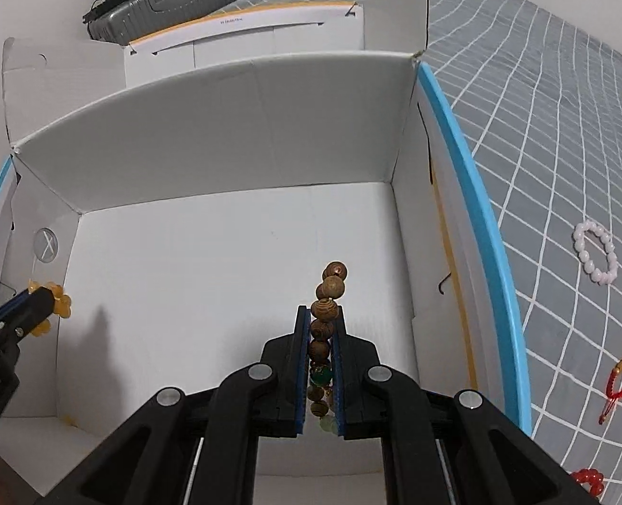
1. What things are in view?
A white box with blue edging, several beaded bracelets, black gripper arms, a grey cloth with white lines, and a dark grey object at the top.
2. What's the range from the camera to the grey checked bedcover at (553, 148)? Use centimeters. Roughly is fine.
The z-distance from the camera to the grey checked bedcover at (553, 148) is 27 cm.
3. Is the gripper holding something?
Yes, a beaded bracelet.
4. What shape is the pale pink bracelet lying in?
A rounded loop.
